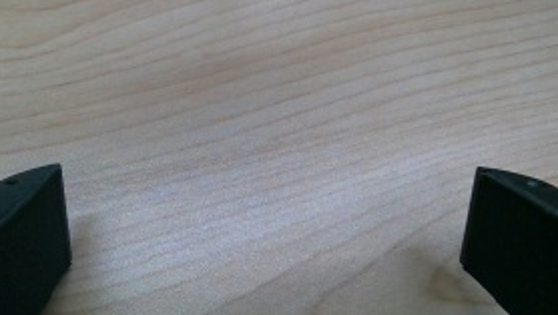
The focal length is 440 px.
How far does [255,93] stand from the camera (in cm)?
12.2

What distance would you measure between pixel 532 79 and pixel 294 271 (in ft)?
0.311

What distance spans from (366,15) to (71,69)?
0.301 feet

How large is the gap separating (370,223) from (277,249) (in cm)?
2.4

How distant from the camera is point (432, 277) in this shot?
0.104 meters

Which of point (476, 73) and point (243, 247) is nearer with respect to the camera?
point (243, 247)

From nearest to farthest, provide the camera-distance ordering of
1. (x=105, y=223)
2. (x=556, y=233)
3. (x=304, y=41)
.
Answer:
(x=556, y=233)
(x=105, y=223)
(x=304, y=41)

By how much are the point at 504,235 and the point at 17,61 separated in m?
0.127

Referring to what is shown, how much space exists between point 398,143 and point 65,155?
0.087m

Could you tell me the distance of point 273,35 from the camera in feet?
0.436

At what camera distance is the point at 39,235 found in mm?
69

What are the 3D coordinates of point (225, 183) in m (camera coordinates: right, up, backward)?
(-0.013, -0.006, -0.108)

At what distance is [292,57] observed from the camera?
13.0cm

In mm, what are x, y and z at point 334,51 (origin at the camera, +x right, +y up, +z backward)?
(16, 32, -133)

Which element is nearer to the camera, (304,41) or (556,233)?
(556,233)

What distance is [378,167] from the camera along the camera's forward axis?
116 millimetres

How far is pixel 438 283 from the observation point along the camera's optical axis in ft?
0.341

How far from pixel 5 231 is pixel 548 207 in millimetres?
86

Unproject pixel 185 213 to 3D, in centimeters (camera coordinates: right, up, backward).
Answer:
(-2.2, -1.3, -10.2)

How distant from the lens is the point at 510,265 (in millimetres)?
84

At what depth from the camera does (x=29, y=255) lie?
6.7cm

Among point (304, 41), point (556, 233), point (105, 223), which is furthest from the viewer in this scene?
point (304, 41)

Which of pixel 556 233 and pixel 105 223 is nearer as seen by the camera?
pixel 556 233
